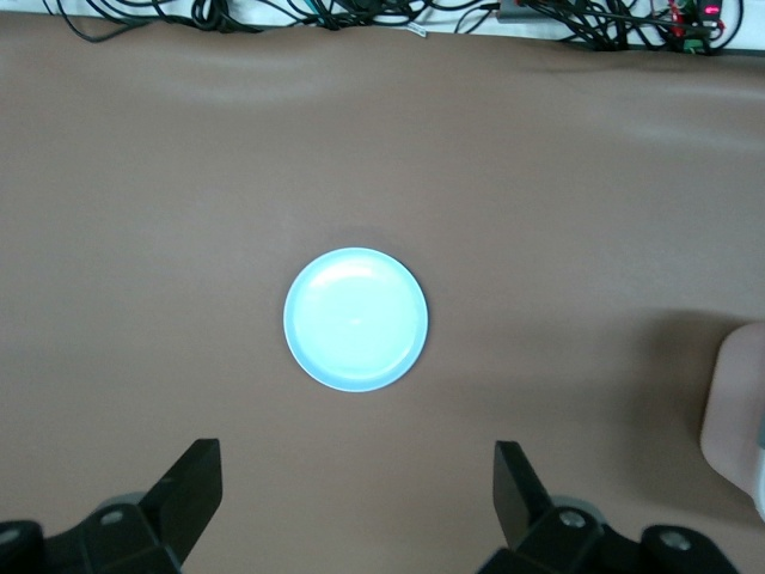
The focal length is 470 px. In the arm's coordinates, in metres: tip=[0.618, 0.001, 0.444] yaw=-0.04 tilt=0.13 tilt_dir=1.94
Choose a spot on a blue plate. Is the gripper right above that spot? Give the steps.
Blue plate: at (355, 318)
Where the gripper would land: (396, 349)
Gap right in the picture ≈ -0.054 m
Gap up in the picture ≈ 0.041 m
Picture right, in the arm's axes = (cos(yaw), sin(yaw)) = (cos(-0.04), sin(-0.04)) = (0.999, -0.040)
Picture up, in the arm's axes = (-sin(yaw), cos(yaw)) = (0.040, 0.999)
Move = gap right × picture right + gap up × picture up = -0.054 × (0.999, -0.040) + 0.041 × (0.040, 0.999) = (-0.052, 0.043) m
New position = tip + move = (0.618, 0.001) + (-0.052, 0.043) = (0.566, 0.044) m
Length of the move = √((-0.052)² + 0.043²) = 0.067 m
Lined up (within 0.02 m)? 0.067 ≥ 0.02, so no
